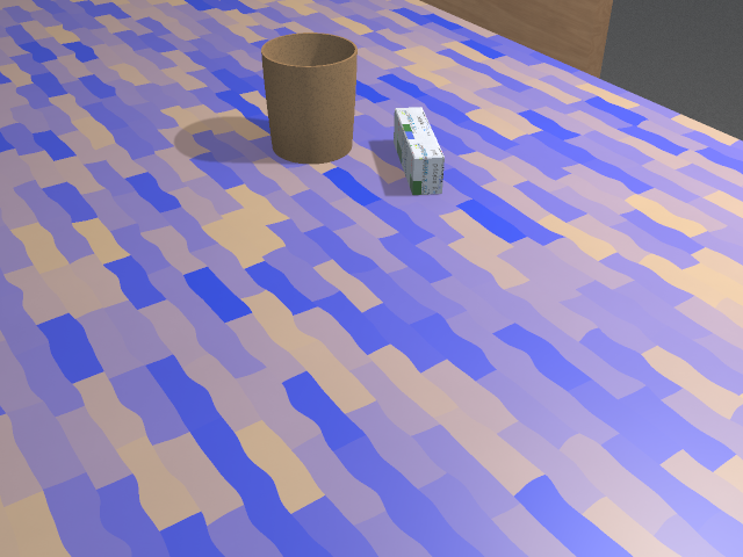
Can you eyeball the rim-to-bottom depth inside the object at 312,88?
6.9 centimeters.

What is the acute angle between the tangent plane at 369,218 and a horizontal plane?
0°.

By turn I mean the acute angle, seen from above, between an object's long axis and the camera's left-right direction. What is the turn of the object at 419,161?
82°.

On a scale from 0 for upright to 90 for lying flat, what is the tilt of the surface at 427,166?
0°.

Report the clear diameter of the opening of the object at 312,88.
6.3 centimeters.

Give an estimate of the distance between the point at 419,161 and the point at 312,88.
8.8 centimeters.

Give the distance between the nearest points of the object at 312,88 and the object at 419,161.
2.9 centimeters.

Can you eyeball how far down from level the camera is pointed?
35°.

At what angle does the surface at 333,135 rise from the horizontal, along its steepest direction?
86°.

